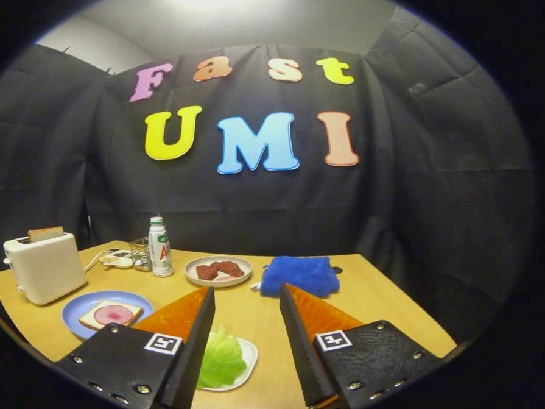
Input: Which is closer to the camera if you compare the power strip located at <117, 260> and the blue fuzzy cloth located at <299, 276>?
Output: the blue fuzzy cloth
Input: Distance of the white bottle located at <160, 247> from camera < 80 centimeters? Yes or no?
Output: yes
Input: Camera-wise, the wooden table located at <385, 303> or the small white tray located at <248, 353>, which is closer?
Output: the small white tray
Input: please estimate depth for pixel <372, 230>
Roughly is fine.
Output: 84 centimeters
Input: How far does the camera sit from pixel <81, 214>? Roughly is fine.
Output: 75 centimeters
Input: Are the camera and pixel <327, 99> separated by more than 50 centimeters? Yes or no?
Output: yes
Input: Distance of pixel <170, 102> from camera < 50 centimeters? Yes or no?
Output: no
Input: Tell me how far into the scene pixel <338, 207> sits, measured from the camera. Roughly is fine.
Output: 83 centimeters
